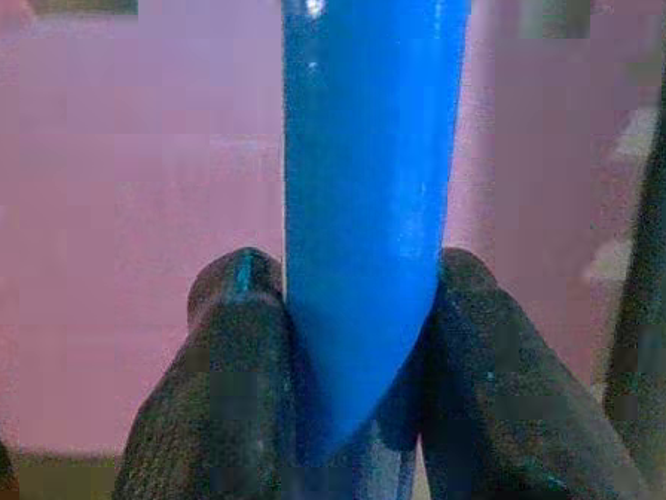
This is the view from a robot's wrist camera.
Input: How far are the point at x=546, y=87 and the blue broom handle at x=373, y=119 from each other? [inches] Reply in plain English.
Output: distance from the point at x=546, y=87 to the blue broom handle at x=373, y=119 is roughly 16 inches
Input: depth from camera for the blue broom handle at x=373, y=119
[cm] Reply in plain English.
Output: Seen from the camera, the blue broom handle at x=373, y=119 lies at a depth of 7 centimeters.
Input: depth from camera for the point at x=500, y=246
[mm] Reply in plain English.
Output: The camera sees the point at x=500, y=246 at a depth of 466 millimeters.
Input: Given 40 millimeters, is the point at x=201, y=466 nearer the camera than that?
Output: no
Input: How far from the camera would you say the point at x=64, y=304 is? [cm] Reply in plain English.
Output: The estimated depth of the point at x=64, y=304 from the camera is 48 centimeters.
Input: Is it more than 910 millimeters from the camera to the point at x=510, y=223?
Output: no
